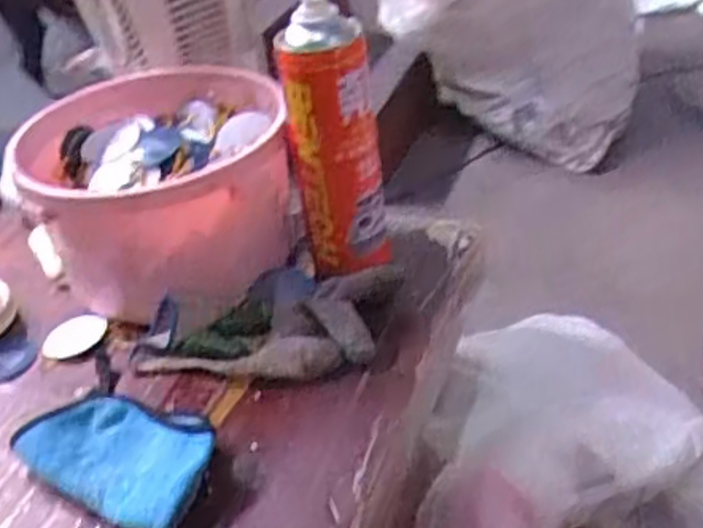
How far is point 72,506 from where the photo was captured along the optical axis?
22.15 inches

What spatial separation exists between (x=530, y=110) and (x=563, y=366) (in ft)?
3.777

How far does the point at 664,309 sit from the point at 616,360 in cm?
93.8

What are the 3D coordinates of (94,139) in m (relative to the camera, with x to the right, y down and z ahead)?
(-0.223, -0.109, 0.764)

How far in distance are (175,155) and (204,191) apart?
0.128 meters

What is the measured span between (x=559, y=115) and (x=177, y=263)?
1.434 meters

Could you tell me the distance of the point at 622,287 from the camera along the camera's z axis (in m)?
1.760

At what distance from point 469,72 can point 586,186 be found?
351 millimetres

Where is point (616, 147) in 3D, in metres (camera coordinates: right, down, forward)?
(0.588, -0.260, 1.973)

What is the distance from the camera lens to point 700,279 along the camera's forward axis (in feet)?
5.902

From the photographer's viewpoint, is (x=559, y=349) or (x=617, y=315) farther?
(x=617, y=315)

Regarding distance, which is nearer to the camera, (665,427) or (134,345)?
(134,345)

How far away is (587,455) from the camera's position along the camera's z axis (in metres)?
0.753

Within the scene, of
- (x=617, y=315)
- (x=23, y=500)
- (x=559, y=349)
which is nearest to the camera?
(x=23, y=500)

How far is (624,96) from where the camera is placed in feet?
6.500

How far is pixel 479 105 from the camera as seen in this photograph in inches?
78.65

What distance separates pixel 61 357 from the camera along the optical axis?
2.259 ft

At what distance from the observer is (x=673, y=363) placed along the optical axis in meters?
1.730

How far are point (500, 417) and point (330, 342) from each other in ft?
0.797

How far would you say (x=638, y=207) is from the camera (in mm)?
1853

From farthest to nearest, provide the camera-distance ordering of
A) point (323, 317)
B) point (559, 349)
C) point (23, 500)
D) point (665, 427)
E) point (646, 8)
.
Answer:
point (646, 8) → point (559, 349) → point (665, 427) → point (323, 317) → point (23, 500)

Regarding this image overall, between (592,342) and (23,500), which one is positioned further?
(592,342)

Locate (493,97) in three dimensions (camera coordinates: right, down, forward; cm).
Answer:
(31.8, -37.2, 198.3)
